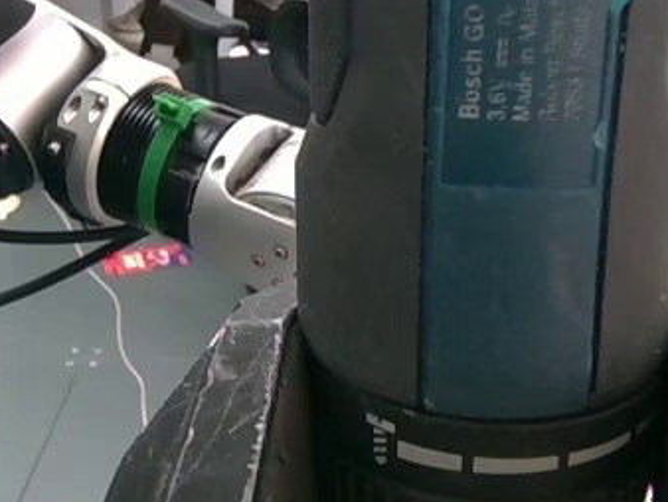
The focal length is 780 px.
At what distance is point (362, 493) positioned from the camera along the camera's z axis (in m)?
0.077

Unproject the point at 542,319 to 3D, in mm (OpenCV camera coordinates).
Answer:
(18, 6, 64)

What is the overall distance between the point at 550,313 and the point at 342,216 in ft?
0.064

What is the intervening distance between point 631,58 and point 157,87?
0.823ft

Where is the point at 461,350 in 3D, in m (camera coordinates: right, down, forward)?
(0.011, 0.008, 0.066)

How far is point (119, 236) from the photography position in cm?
31.2

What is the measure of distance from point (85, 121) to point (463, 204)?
0.251 metres

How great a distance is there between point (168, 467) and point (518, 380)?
29 millimetres

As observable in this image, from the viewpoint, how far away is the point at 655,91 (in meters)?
0.060

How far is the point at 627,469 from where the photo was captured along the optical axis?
7.4 centimetres

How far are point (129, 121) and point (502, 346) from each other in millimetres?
241

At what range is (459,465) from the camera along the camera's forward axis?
0.070 metres

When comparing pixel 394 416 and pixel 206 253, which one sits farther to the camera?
pixel 206 253

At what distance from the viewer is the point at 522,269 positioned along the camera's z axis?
2.48 inches

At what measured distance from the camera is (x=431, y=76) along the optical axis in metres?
0.060

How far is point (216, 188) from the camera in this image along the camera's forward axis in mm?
271

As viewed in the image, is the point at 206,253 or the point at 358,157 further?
the point at 206,253

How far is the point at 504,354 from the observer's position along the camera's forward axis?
66 millimetres

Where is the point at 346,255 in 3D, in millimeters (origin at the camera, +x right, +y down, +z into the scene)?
(1, 0, 69)

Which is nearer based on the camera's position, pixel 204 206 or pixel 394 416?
pixel 394 416
